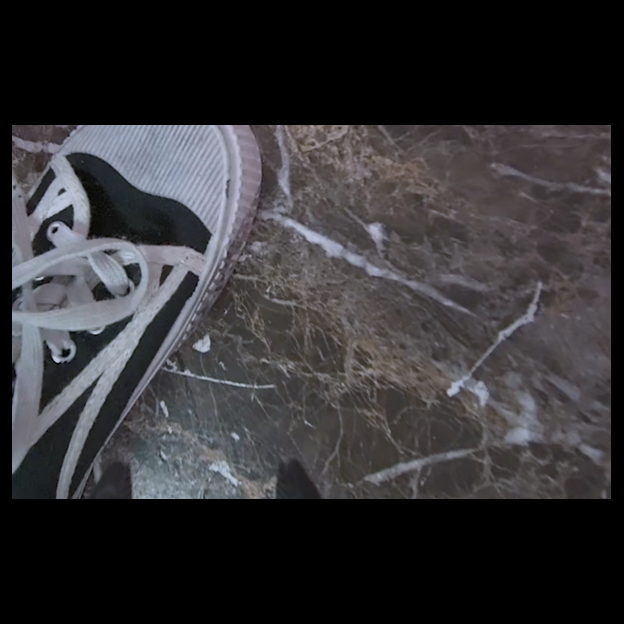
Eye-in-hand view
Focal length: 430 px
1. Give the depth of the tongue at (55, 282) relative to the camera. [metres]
roughly 0.147 meters
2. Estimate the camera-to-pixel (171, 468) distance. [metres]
roughly 0.197 meters
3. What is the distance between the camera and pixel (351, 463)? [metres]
roughly 0.200 meters
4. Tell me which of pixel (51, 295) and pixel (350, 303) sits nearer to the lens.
pixel (51, 295)
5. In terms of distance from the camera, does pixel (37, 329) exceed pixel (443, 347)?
no
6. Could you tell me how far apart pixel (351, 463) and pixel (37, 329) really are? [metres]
roughly 0.136 meters
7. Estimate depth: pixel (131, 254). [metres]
roughly 0.150 meters
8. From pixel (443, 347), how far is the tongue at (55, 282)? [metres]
roughly 0.158 meters
